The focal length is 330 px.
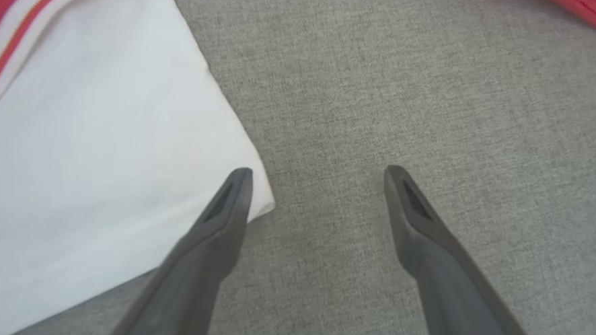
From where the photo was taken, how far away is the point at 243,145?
0.127 metres

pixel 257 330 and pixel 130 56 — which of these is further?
pixel 130 56

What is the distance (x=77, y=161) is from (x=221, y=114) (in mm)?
57

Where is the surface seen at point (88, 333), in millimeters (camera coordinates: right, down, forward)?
(-71, 56, 114)

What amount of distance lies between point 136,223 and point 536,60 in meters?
0.181

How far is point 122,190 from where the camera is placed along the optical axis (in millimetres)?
126

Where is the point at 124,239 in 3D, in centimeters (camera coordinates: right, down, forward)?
(-6.2, 2.5, 12.1)

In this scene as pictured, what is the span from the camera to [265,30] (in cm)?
14.3

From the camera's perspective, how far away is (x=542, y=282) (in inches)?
4.43

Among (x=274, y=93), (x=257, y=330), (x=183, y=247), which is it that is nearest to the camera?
(x=183, y=247)

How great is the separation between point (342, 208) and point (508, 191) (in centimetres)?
6.7

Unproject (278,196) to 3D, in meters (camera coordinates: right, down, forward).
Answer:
(-0.007, 0.011, 0.123)

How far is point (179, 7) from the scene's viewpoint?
0.148 meters

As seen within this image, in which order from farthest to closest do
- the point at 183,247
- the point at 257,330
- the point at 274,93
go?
the point at 274,93 > the point at 257,330 > the point at 183,247

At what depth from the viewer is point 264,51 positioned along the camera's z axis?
0.140 meters

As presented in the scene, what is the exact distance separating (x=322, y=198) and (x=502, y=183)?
72 millimetres

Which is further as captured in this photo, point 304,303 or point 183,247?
point 304,303

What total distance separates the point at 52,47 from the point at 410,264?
161 mm

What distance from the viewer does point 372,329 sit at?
0.111 meters

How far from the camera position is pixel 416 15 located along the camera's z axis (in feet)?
0.470

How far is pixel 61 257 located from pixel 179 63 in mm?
84

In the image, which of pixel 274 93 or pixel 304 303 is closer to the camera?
pixel 304 303

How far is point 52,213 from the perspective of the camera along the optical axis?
0.125 m
